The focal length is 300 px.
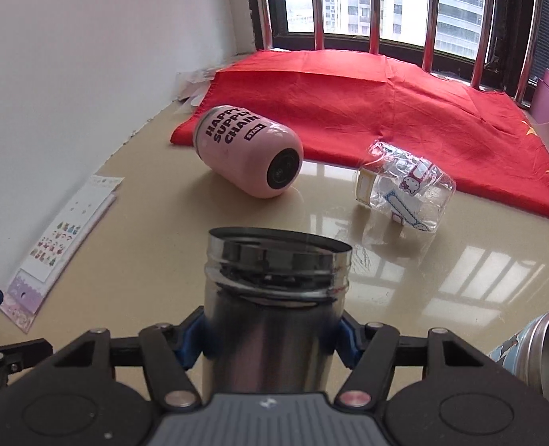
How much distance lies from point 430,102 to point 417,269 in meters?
0.314

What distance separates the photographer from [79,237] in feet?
1.038

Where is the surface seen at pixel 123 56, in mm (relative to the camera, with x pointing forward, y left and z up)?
(410, 260, 294)

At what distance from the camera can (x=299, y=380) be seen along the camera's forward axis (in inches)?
3.65

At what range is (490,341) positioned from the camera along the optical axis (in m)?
0.193

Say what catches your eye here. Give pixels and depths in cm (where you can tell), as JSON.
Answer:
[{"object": "clear plastic packet", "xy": [404, 193]}, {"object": "steel cup", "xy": [274, 305], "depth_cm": 8.8}, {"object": "pink cup", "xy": [250, 155], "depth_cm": 27.9}, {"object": "blue printed cup", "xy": [544, 365]}, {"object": "red cloth", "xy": [368, 105], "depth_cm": 41.8}]

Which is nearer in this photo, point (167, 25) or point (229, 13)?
point (167, 25)

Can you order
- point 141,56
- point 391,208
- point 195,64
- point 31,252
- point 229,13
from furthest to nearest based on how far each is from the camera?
point 229,13
point 195,64
point 141,56
point 31,252
point 391,208

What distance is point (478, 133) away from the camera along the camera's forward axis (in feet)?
1.254

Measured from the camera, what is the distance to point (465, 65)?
56.6 centimetres

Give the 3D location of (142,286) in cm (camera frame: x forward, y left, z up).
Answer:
(26.7, 12.9, -6.1)

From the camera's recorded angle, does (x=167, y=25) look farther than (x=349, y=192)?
Yes

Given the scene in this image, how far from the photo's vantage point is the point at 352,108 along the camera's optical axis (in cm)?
42.0

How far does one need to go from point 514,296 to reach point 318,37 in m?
0.656

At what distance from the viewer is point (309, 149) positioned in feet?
1.249

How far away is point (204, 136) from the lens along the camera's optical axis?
12.39 inches

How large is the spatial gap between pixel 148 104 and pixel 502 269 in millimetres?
615

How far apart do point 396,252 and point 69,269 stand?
36.2 centimetres
